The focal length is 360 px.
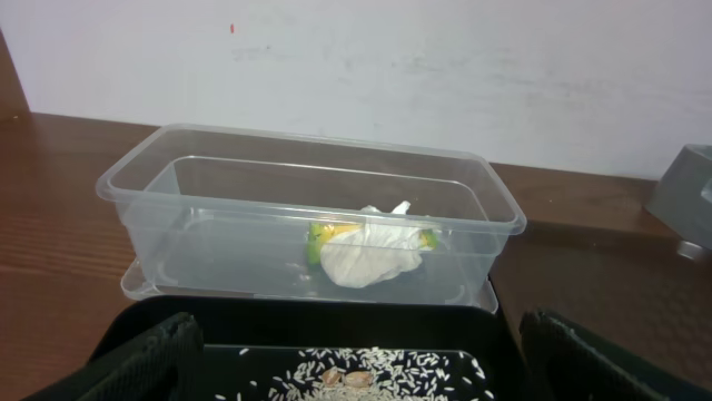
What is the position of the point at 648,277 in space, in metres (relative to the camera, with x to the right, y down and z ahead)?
(0.318, 0.084, 0.393)

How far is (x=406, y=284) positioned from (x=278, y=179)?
0.562 ft

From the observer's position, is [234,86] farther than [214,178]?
Yes

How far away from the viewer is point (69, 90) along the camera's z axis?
570mm

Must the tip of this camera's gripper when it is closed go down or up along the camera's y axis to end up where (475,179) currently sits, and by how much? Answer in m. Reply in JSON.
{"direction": "up", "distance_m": 0.055}

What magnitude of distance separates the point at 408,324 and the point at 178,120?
0.509m

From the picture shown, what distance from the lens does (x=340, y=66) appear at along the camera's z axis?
544 mm

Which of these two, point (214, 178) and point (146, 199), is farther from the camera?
point (214, 178)

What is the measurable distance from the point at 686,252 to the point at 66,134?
870 mm

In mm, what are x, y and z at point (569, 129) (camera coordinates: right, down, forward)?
(343, -117, 586)

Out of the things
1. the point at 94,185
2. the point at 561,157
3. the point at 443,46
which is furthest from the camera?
the point at 561,157

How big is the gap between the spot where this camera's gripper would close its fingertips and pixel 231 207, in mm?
182

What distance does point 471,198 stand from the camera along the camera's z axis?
0.357 metres

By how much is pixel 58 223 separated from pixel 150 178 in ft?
0.488

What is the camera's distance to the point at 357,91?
0.562 metres

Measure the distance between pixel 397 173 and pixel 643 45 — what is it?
0.446 metres

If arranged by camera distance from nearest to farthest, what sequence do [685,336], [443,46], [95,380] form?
[95,380] < [685,336] < [443,46]

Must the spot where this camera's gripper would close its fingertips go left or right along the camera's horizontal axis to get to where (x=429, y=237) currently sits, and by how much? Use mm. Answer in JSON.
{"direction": "right", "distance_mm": 54}

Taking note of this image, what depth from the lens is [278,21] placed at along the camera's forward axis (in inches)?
20.28

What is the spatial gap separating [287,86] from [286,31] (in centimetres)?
7.8

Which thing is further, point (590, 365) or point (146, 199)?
point (146, 199)

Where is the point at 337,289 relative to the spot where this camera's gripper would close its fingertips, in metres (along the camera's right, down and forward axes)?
(-0.017, 0.042, 0.217)

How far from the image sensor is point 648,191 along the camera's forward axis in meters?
0.589

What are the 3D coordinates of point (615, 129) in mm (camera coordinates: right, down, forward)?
(419, -117, 583)

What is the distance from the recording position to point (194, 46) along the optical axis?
0.532 meters

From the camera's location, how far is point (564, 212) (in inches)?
19.66

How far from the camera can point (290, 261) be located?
291 mm
